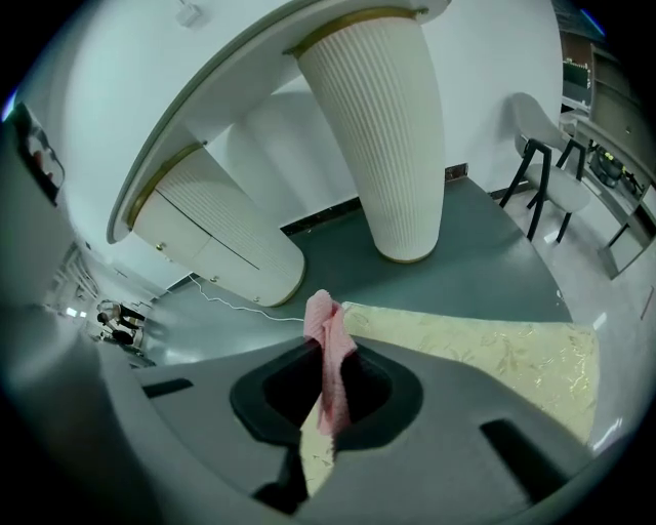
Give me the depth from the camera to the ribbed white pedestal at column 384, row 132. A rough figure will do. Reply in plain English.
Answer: Around 248 mm.
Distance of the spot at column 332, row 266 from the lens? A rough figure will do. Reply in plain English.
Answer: The spot at column 332, row 266 sits about 777 mm away.
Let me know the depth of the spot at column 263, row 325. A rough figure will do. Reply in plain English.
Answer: The spot at column 263, row 325 sits about 741 mm away.
